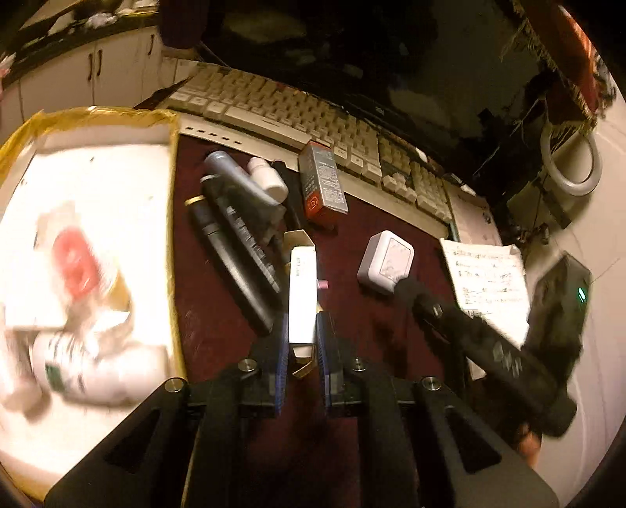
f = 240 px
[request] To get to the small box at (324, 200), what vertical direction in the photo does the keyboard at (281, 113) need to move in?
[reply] down
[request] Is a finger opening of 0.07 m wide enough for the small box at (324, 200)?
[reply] yes
